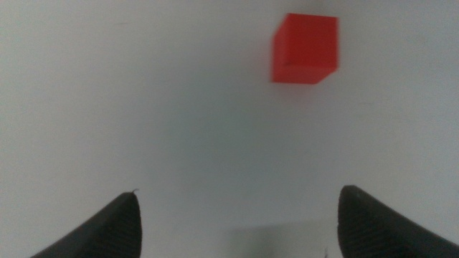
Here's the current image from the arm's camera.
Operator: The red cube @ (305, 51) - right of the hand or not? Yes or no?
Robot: yes
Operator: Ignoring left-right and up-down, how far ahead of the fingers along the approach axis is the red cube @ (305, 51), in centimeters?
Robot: It's 19.6 centimeters.
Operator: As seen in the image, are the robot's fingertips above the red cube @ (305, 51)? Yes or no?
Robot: No.
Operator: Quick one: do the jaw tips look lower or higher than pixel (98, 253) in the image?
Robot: In the image, the jaw tips appear higher than pixel (98, 253).
